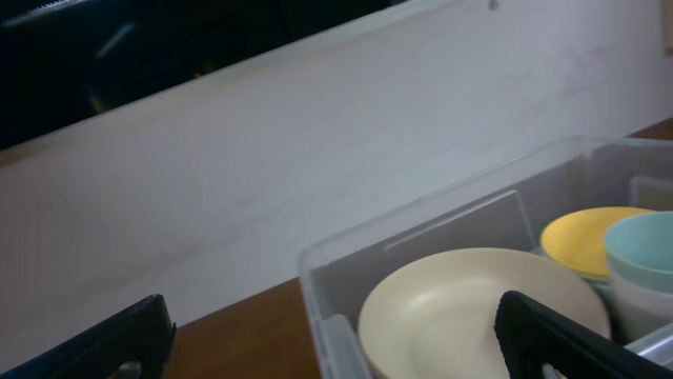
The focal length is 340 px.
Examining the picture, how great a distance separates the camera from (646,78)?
2.201ft

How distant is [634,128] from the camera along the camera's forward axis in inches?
27.35

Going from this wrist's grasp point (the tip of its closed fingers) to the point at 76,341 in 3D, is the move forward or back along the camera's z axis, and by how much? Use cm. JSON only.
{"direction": "back", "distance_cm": 2.8}

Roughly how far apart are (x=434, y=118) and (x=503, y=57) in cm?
16.6

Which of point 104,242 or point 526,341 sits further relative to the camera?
point 104,242

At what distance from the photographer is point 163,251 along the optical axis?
601 millimetres

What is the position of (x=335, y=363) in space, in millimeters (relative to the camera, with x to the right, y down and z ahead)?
(-1, 119, 233)

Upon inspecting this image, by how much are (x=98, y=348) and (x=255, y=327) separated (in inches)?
20.10

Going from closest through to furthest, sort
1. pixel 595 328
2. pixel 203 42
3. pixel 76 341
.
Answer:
pixel 76 341
pixel 595 328
pixel 203 42

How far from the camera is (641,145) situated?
0.358m

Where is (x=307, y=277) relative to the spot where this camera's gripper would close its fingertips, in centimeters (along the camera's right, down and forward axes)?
(-3.1, 5.6, 25.8)

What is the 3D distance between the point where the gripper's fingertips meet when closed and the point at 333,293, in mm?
333

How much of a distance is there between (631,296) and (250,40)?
0.561 m

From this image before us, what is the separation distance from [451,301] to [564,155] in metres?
0.239

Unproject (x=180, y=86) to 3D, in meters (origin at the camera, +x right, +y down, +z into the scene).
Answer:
(-0.254, -0.166, 0.546)

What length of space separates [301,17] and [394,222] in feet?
1.213

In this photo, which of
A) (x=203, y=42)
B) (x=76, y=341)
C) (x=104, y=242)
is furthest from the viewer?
(x=104, y=242)

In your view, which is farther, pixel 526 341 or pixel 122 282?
pixel 122 282

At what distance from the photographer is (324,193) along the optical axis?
2.038 feet

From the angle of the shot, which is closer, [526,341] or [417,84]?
[526,341]

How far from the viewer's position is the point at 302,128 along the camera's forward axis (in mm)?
589

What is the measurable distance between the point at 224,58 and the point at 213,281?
0.391 m

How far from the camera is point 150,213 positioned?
58.4 centimetres

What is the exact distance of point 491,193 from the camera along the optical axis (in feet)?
1.405

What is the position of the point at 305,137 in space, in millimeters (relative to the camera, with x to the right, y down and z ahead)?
(-56, -92, 593)

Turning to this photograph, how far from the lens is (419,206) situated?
1.365 feet

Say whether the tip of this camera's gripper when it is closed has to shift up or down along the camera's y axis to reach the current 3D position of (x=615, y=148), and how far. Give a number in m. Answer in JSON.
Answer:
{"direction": "up", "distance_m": 0.081}
